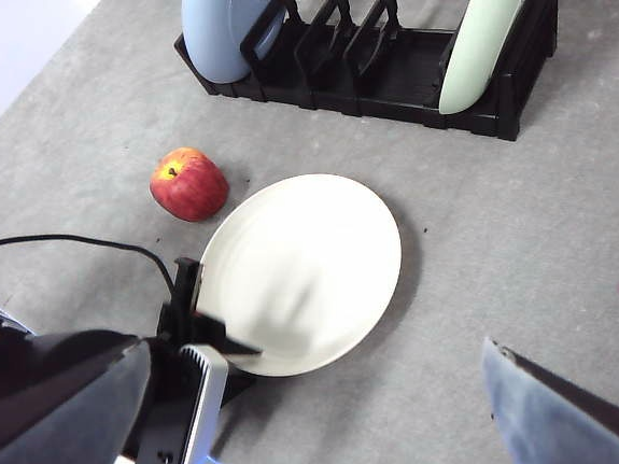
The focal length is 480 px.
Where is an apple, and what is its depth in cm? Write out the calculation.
Pixel: (191, 183)
Opposite edges: (161, 159), (215, 213)
Span in the image = √((215 - 161)² + (213 - 159)²) = 76 px
True span ≈ 7.7 cm
Depth = focal length · true span / span in the image = 480 · 7.7 / 76 = 48.6 cm
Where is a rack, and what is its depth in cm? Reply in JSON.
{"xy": [405, 90], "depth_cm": 50.8}
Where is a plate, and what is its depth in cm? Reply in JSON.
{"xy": [309, 259], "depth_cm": 46.2}
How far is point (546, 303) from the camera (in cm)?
36.8
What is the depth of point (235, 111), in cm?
60.1
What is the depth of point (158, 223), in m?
0.556
